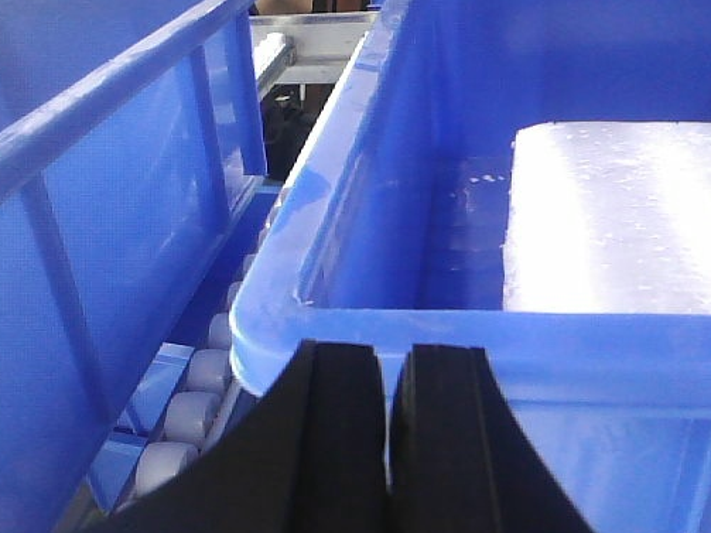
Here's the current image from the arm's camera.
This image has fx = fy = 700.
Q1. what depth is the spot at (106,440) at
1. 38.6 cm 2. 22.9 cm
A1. 1

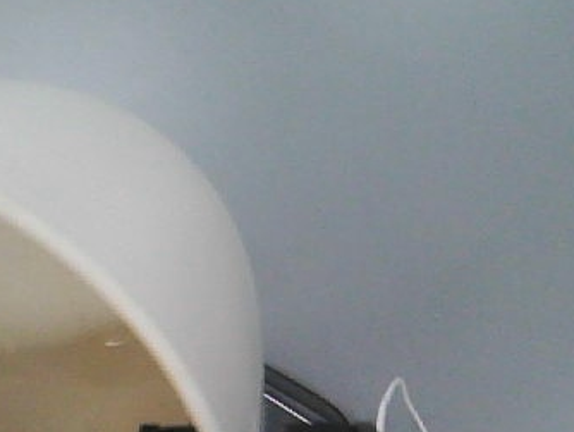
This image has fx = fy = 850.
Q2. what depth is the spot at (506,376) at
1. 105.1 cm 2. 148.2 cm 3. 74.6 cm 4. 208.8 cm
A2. 1

